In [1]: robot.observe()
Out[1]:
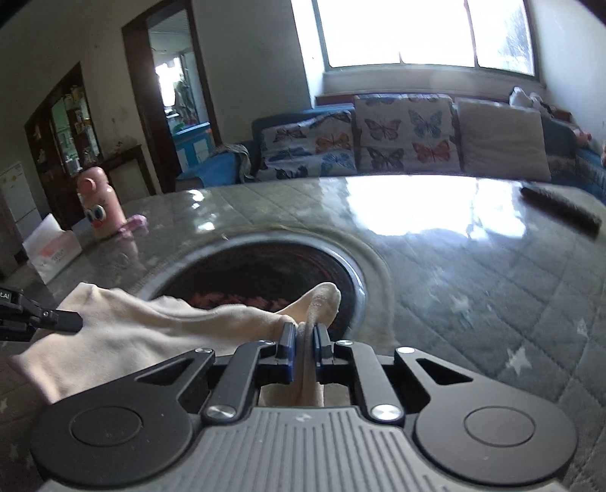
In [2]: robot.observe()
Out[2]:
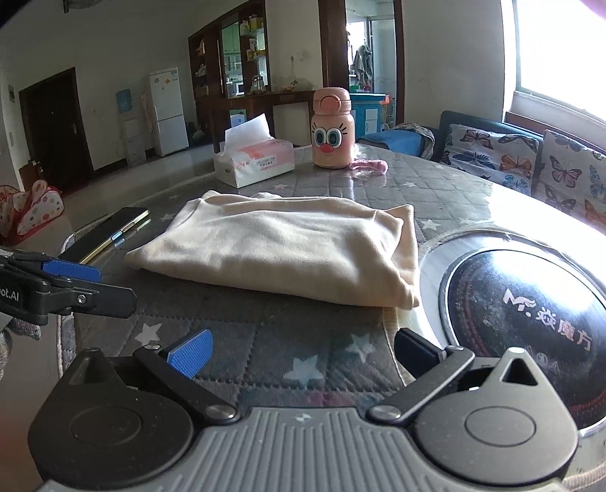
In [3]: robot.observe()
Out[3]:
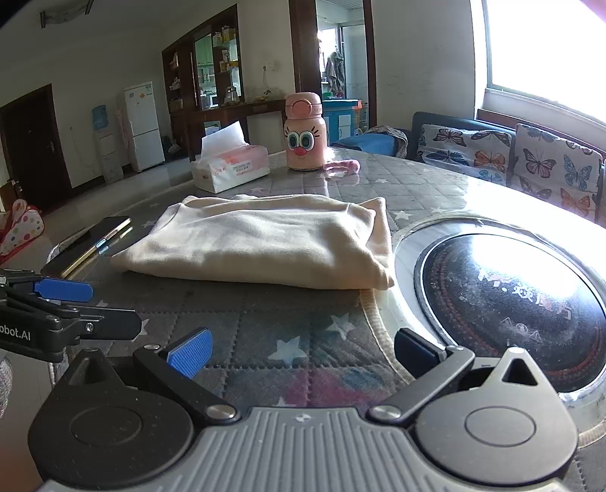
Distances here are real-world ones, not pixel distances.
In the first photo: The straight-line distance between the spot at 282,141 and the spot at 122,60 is 6.5 feet.
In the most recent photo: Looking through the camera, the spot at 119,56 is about 9.6 feet away.
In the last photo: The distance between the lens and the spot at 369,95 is 6.3 feet.
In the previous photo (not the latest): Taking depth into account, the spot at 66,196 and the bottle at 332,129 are 15.4 feet apart.
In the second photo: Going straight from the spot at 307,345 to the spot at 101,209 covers 11.0 feet.
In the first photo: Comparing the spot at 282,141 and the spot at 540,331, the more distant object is the spot at 282,141.
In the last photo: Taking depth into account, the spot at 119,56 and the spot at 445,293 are 17.6 feet apart.
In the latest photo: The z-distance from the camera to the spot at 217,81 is 10.0 feet.
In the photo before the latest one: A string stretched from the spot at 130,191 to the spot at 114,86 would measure 7.3 feet.
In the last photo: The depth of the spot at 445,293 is 0.7 feet.
